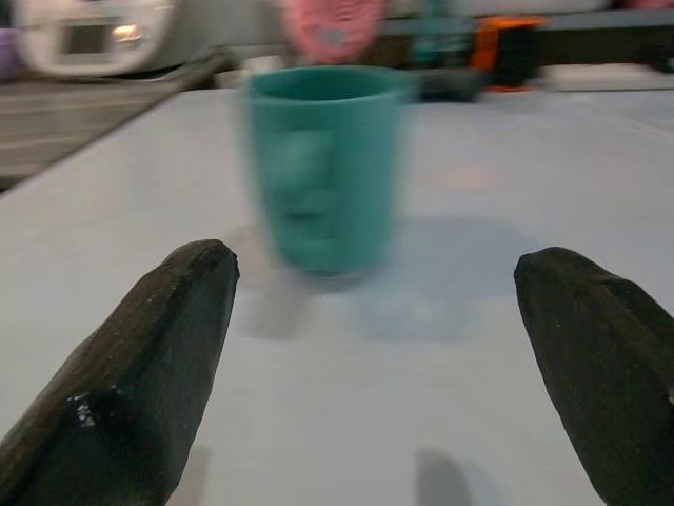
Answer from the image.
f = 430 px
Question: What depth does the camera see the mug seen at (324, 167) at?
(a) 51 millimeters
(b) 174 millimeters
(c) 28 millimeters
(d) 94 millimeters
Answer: (b)

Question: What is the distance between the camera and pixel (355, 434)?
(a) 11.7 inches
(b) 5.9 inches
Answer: (b)

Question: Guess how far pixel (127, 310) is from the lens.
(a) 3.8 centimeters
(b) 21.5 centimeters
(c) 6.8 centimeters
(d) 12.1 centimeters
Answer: (c)

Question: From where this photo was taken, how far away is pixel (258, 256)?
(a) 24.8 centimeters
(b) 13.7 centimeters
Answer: (a)

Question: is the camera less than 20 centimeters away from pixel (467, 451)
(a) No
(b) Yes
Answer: (b)

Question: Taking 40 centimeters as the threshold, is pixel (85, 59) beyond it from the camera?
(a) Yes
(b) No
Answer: (a)

